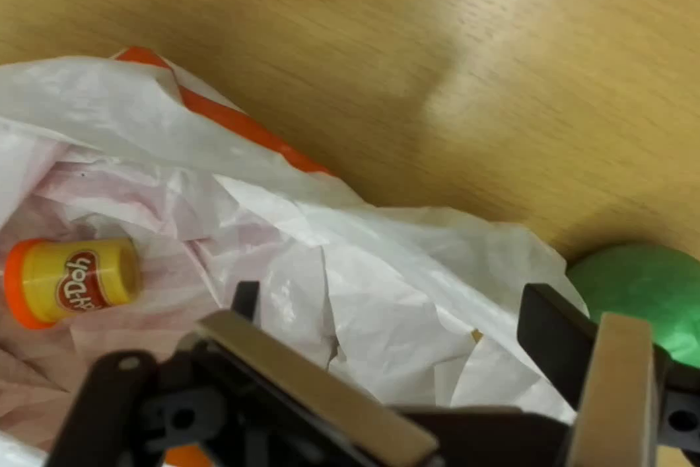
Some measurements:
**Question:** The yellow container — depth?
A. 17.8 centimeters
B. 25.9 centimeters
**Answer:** B

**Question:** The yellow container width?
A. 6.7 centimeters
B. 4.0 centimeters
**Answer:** B

